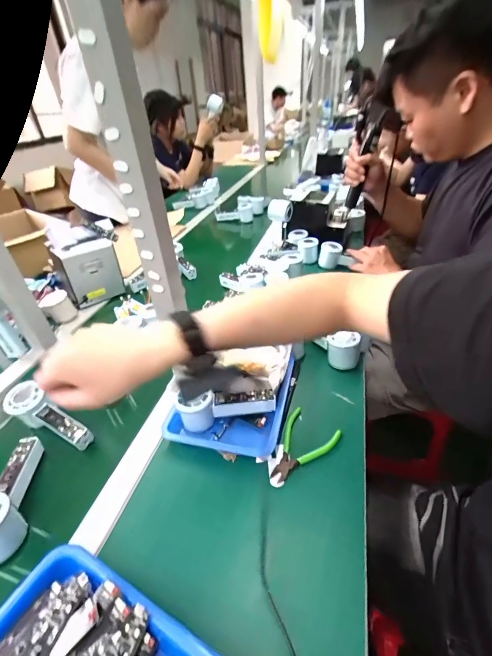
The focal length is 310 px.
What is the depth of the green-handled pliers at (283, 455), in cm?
44.7
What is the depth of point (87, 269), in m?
0.753
